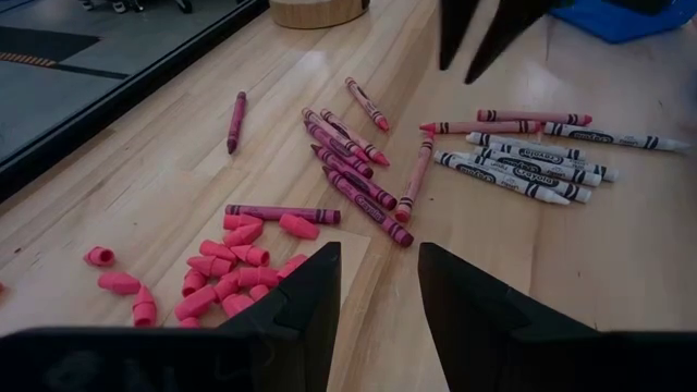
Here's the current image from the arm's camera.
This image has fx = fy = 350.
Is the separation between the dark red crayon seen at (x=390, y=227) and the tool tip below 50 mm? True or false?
false
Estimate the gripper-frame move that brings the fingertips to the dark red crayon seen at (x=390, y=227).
14 mm right, then 36 mm down, then 103 mm forward
